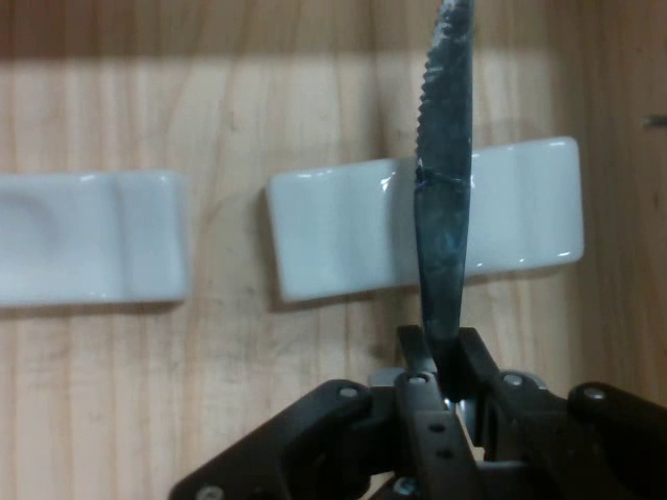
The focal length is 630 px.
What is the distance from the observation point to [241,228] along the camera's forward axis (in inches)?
8.85

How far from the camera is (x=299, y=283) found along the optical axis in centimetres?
21.3

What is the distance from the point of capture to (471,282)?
0.754ft

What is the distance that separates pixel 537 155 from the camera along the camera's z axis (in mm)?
213

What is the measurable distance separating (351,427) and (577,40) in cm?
17.4

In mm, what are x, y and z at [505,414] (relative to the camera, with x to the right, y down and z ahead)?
(34, 32, 125)

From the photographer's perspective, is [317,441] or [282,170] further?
[282,170]

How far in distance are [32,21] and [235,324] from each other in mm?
128

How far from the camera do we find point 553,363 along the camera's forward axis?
0.749 feet

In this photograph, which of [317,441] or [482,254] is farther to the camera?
[482,254]

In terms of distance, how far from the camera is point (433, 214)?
17.3cm

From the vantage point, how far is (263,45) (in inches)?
8.91

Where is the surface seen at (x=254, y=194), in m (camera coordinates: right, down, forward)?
(-0.028, -0.020, 0.225)

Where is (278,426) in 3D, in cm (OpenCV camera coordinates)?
(-1.0, 3.3, 11.9)

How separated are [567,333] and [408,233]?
0.233 feet

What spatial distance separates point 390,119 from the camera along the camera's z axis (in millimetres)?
229

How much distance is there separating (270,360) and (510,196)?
102 mm

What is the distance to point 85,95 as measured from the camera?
22.2cm

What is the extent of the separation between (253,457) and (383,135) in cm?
14.6
